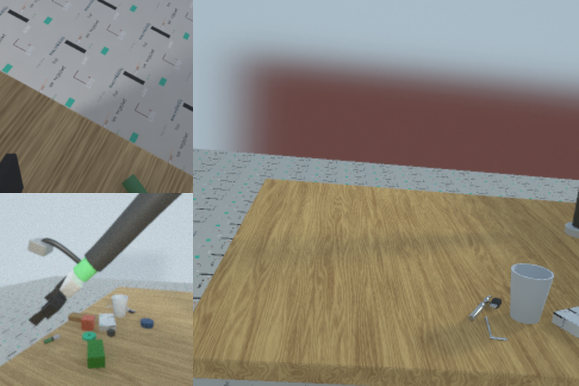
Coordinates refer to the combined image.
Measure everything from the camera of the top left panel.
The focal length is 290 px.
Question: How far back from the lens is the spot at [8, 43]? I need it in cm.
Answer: ~108.2 cm

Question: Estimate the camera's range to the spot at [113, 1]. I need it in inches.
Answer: ~47.5 in

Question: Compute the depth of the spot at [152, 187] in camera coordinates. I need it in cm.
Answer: ~26.8 cm

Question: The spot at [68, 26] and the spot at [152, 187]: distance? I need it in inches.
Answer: ~37.4 in

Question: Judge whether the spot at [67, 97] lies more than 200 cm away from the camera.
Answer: no

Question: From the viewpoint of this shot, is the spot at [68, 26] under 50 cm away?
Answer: no

